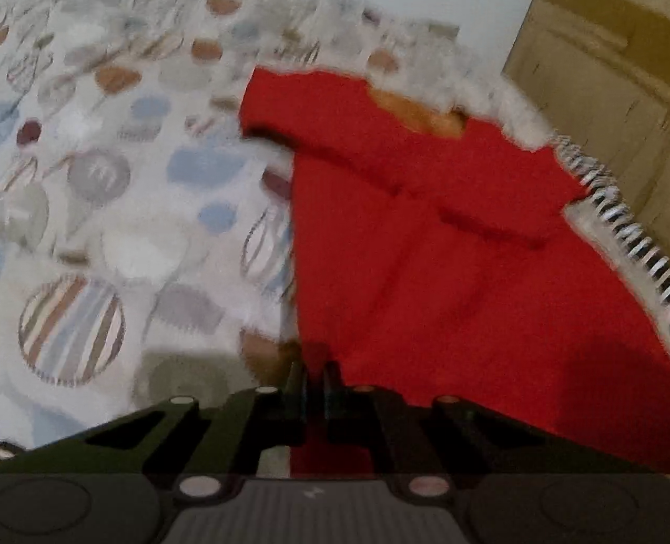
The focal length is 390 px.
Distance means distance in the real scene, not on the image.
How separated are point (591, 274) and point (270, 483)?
41.9cm

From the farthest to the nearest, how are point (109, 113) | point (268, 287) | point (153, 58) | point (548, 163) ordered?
point (548, 163) → point (153, 58) → point (109, 113) → point (268, 287)

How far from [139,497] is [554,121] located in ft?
5.051

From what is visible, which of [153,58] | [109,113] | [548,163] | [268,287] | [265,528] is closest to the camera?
[265,528]

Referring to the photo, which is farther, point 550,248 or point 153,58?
point 153,58

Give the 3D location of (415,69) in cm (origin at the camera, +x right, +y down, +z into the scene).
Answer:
(14.9, -36.8, 63.0)

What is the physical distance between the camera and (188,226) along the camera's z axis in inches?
11.49

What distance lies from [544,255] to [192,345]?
1.103 ft

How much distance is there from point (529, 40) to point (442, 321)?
1.623 m

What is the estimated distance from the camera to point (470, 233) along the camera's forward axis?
1.165 feet

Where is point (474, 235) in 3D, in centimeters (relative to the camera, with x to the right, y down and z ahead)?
(13.3, -3.5, 35.5)

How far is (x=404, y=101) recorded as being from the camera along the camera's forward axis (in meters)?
0.524

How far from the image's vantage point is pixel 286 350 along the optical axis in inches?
9.76

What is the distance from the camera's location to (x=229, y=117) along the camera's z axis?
406mm

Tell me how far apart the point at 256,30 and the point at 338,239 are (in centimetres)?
46.5

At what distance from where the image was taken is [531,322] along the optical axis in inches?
11.54

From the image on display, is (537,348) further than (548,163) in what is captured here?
No

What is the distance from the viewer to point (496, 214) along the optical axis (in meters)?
0.376

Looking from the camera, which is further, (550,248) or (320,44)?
(320,44)

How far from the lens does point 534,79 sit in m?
1.284

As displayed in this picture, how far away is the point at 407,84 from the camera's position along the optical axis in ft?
1.923

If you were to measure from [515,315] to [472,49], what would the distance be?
1.581 m

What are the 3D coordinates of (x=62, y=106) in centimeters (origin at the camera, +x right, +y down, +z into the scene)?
(-31.4, -19.5, 34.2)
